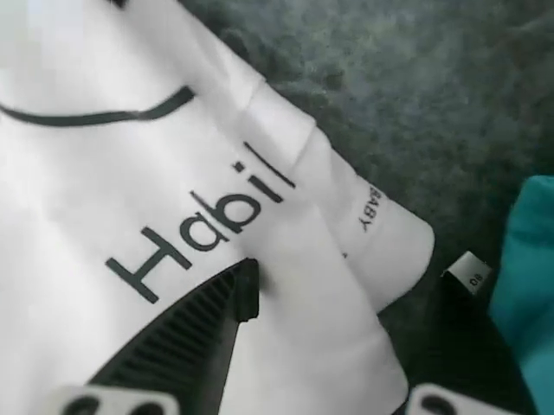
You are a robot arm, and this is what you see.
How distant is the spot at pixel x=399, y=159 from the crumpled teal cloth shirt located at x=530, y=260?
~4.6 centimeters

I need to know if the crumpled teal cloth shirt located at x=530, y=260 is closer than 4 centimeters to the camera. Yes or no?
no

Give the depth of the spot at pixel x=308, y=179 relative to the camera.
~11.3 centimeters

